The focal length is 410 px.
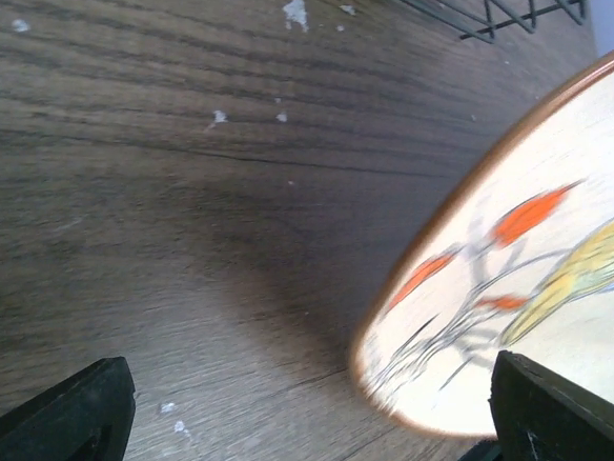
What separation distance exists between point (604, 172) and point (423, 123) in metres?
0.161

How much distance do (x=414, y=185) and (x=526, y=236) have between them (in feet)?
0.426

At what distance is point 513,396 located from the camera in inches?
3.25

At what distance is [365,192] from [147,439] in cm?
14.9

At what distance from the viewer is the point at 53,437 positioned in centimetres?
6.9

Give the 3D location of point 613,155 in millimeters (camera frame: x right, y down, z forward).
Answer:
(85, -21, 112)

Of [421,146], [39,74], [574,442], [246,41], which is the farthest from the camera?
[421,146]

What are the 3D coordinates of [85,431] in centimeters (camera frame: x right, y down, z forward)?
(-4.2, 3.8, 7.8)

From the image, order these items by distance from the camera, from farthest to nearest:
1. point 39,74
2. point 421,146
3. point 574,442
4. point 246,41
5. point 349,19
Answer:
1. point 421,146
2. point 349,19
3. point 246,41
4. point 39,74
5. point 574,442

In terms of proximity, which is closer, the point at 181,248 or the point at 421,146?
the point at 181,248

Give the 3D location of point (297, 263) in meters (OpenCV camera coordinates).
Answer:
(-0.004, 0.015, 0.184)

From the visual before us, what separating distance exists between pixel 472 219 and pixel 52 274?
0.122 metres

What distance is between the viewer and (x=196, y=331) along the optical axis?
0.488 feet

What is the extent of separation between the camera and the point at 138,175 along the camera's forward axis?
0.142 m

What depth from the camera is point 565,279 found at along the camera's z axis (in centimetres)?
14.6

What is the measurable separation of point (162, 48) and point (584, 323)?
0.200 metres

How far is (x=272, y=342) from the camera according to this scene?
17.0 centimetres

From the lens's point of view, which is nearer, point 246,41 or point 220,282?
point 220,282

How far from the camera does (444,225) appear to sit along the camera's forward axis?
0.364 feet

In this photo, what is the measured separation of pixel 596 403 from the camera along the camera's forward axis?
64 millimetres

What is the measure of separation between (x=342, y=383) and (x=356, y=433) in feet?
0.085

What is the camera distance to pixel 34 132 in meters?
0.122

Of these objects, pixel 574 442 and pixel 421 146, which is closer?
pixel 574 442
